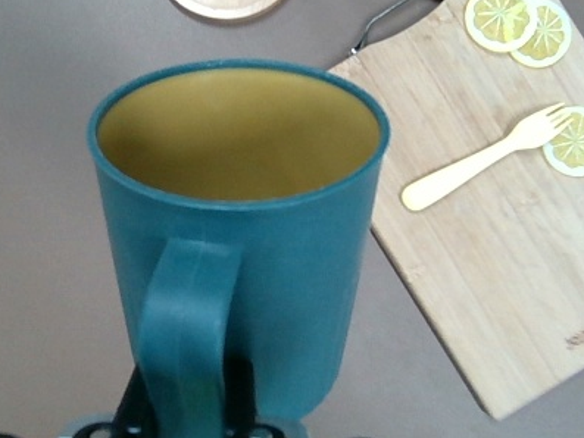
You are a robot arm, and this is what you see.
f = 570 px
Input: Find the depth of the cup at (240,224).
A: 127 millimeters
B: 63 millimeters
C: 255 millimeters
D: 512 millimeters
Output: A
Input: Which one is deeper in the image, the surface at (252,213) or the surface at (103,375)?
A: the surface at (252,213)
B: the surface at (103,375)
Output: B
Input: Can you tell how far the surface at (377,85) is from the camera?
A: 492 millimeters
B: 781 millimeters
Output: A
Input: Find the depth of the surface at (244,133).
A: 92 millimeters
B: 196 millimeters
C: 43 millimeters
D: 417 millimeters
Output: B
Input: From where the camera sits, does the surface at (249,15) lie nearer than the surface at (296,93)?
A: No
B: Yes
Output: A
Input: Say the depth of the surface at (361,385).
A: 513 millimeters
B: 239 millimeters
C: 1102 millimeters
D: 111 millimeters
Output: A
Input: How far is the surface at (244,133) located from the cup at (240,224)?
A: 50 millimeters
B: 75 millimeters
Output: B
